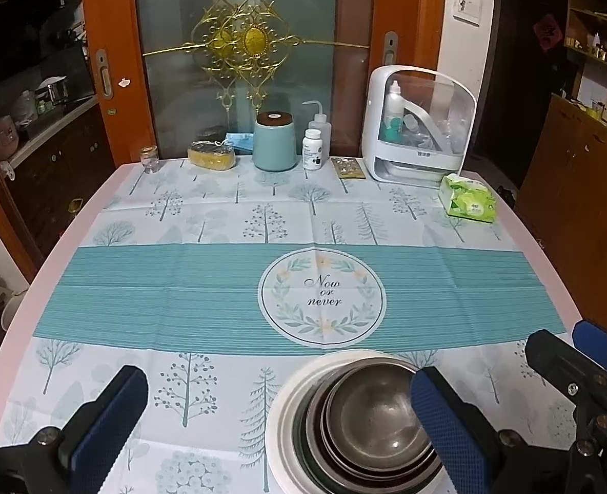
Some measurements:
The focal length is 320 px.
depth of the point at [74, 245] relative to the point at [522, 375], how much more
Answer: Around 16.3 centimeters.
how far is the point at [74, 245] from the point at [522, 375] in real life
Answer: Around 88.5 centimeters.
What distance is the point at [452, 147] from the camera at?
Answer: Around 72.2 centimeters.
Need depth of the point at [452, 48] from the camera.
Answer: Around 67.2 centimeters.
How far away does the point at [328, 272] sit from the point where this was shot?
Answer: Around 53.0 centimeters.
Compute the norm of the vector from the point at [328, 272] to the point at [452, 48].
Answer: Around 72.0 centimeters.
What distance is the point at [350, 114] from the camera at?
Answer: Around 86.2 centimeters.
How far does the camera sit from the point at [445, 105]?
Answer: Around 76.0 centimeters.
